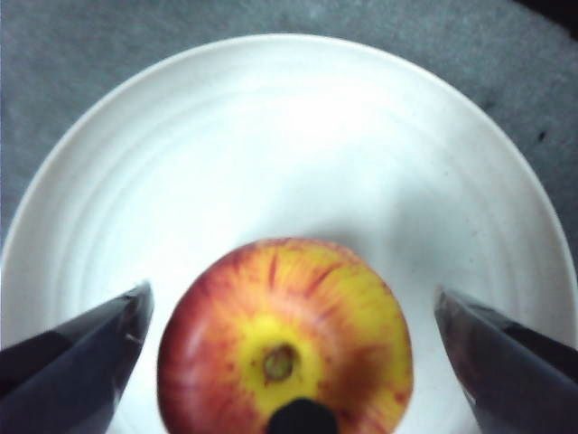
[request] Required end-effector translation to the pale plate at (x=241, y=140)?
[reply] 0.9 inches to the left; 1.6 inches up; 2.3 inches forward
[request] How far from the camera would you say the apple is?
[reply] 3.7 inches
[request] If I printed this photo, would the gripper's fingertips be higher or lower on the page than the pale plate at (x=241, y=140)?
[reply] lower
